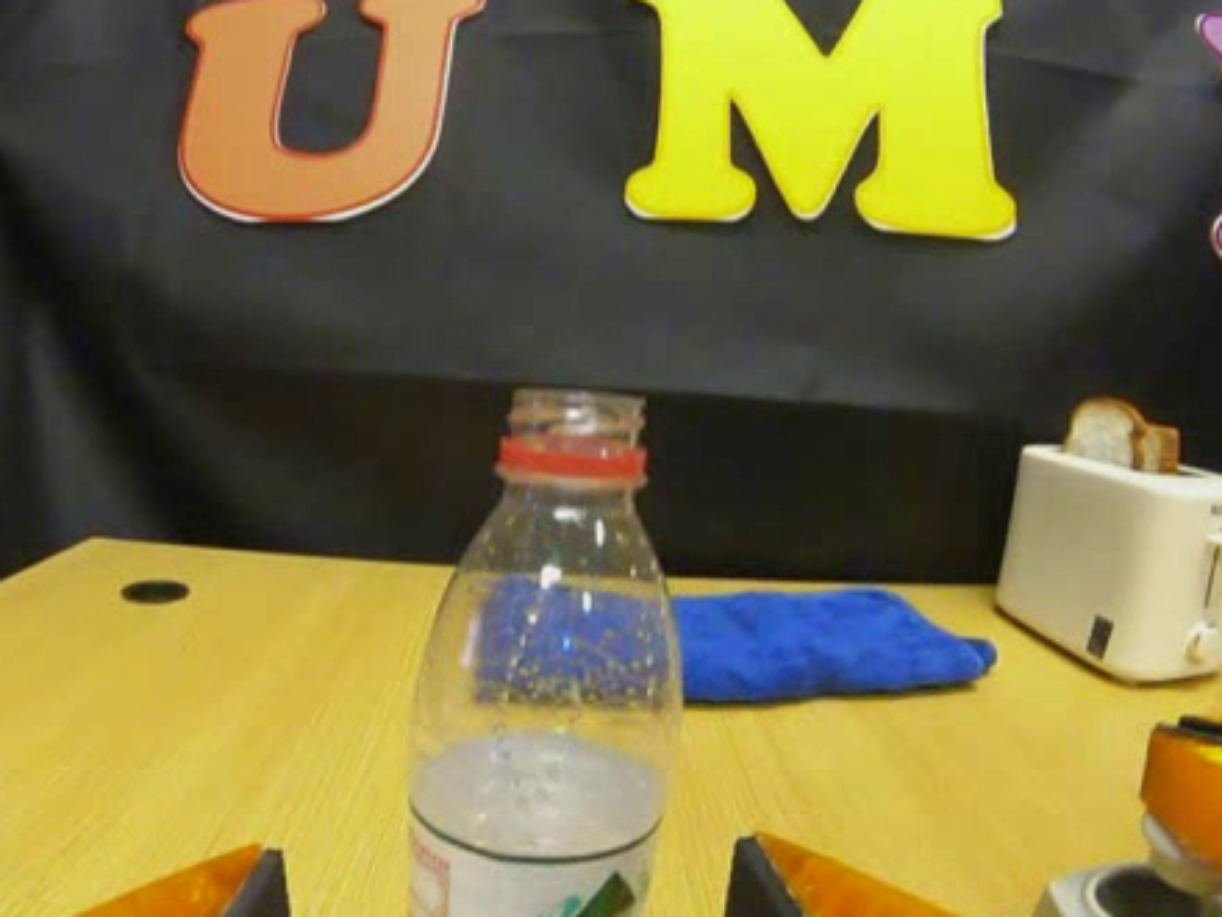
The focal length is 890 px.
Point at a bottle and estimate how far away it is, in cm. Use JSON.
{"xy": [551, 657], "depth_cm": 15.7}
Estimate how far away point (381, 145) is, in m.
0.735
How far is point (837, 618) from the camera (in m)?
0.556
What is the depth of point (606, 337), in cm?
72.9
